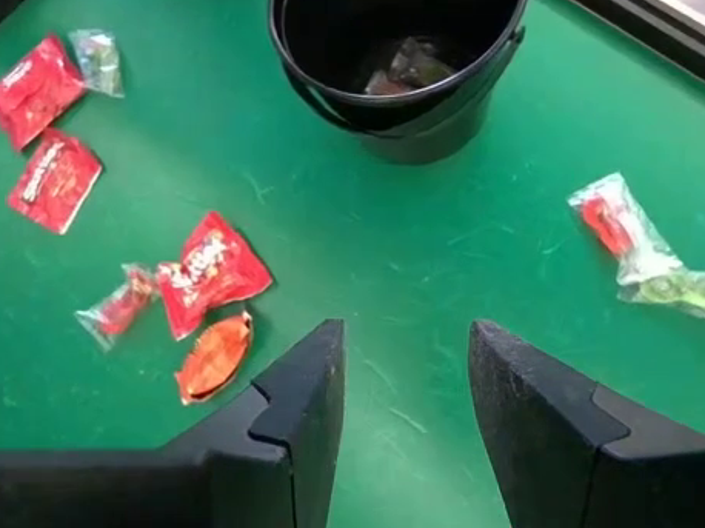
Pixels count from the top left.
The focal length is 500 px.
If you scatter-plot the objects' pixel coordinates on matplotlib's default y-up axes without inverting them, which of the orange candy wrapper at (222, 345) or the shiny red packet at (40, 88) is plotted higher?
the orange candy wrapper
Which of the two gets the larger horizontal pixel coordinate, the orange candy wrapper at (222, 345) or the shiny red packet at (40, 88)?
the orange candy wrapper
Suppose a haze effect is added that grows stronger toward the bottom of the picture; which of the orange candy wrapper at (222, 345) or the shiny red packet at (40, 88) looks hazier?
the orange candy wrapper
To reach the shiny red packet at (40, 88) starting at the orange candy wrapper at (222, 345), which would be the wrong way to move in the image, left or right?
right
